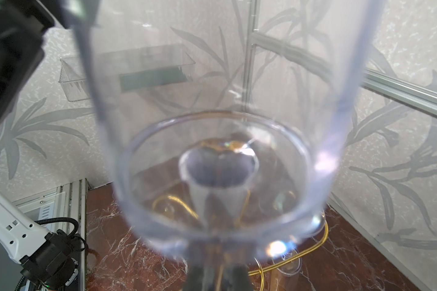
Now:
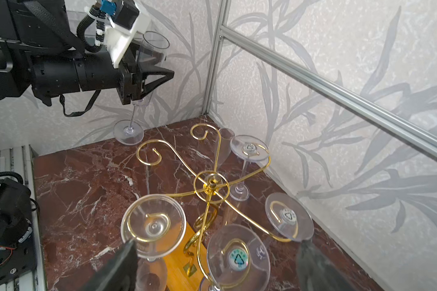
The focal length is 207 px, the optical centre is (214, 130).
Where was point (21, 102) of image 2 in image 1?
[74, 142]
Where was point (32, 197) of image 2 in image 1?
[82, 235]
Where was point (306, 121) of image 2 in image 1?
[384, 141]
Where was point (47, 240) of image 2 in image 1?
[90, 284]
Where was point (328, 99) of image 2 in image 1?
[418, 111]
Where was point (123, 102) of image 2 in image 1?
moved
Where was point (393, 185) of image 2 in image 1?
out of view
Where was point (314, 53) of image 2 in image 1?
[389, 50]
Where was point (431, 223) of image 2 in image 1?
out of view
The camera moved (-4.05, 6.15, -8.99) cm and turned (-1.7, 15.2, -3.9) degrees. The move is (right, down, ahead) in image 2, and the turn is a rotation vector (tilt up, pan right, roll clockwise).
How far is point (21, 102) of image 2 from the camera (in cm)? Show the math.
Same point in image 1: (74, 142)
Lens distortion: small
With the camera's turn undone = (74, 142) rotated by (1.7, -15.2, 3.9) degrees = (-27, 124)
Disparity in x = -27 − 21 = -48 px
Pixels from centre = -27 − 214 = -241 px
Depth = (focal length × move right − pixels from centre × move ahead) / disparity = (207 × (-4.05) − (-241) × (-8.99)) / (-48) = (-838.35 − 2166.59) / (-48) = -3004.94 / (-48) = 62.6 cm
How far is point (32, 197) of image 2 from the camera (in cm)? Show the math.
Same point in image 1: (82, 235)
Lens distortion: small, but non-square pixels can throw off triangulation
Estimated depth ≈ 57.4 cm
